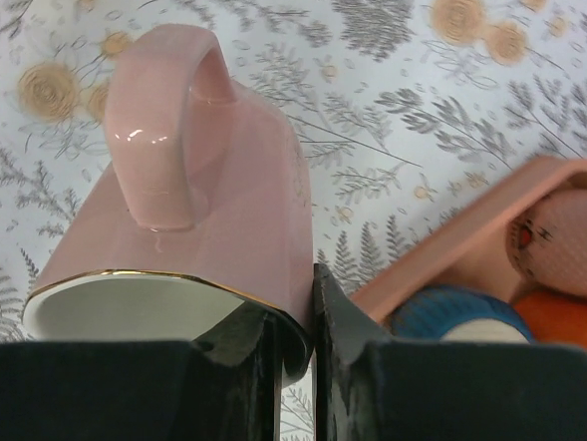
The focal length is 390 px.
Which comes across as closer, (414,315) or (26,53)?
(414,315)

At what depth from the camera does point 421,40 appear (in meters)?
0.275

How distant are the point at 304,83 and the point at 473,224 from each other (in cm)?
15.0

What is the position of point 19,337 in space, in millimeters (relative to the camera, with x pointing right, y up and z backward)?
(-191, -82, -271)

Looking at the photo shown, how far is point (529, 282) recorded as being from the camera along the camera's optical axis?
10.82 inches

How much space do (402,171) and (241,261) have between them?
21.0 cm

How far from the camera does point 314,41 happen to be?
0.271 m

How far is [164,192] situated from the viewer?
0.085m

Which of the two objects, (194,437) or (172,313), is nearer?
(194,437)

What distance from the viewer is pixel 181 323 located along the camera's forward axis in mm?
138

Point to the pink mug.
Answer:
[201, 216]

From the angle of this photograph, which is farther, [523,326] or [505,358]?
[523,326]

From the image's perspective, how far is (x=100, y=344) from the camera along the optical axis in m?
0.035

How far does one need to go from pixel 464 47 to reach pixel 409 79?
47 millimetres

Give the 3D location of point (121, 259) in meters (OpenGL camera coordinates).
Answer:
(-0.039, -0.009, -0.089)

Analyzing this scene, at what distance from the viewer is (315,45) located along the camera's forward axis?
0.272 metres

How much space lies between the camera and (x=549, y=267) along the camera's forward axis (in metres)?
0.233

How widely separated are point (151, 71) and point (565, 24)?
1.067 feet
